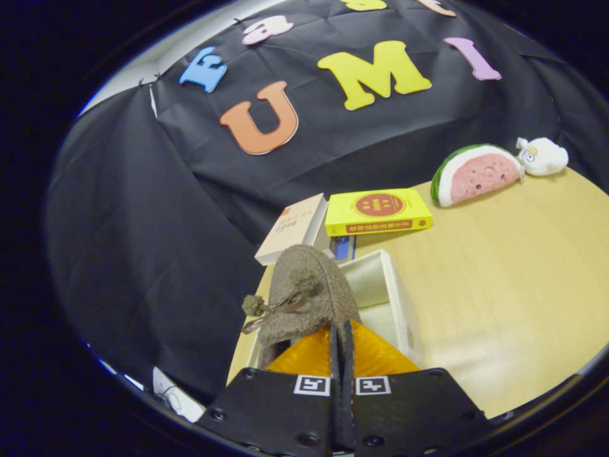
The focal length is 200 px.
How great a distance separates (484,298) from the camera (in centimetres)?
21.7

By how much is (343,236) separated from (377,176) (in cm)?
37.1

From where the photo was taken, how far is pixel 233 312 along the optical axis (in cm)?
87.7

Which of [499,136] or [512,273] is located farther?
[499,136]

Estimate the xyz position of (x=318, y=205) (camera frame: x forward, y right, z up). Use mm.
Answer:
(675, 46, 88)

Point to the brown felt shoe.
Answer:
(309, 298)

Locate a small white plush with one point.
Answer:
(542,156)

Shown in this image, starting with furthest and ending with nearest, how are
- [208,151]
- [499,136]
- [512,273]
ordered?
[208,151]
[499,136]
[512,273]

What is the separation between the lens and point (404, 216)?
44.6cm

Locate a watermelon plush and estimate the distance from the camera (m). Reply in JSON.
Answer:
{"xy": [478, 174], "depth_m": 0.364}

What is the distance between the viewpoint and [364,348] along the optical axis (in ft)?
0.32

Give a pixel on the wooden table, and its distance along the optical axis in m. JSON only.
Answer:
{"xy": [509, 285], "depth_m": 0.195}

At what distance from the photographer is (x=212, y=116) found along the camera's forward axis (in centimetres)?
73.1

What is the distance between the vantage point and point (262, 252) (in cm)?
57.4

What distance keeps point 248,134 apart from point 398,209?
69.8cm

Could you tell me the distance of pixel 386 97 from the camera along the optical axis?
0.55 m

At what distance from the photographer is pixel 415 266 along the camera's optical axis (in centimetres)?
37.2

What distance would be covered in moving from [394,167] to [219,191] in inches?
31.54

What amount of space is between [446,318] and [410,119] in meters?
0.74

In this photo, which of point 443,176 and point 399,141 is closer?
point 443,176

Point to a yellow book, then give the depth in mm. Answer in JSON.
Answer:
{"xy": [377, 211], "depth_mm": 489}

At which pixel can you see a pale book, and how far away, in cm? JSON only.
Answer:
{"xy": [292, 228], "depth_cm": 60.9}

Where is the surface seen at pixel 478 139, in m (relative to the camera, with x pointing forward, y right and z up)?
(0.522, 0.669, 0.433)
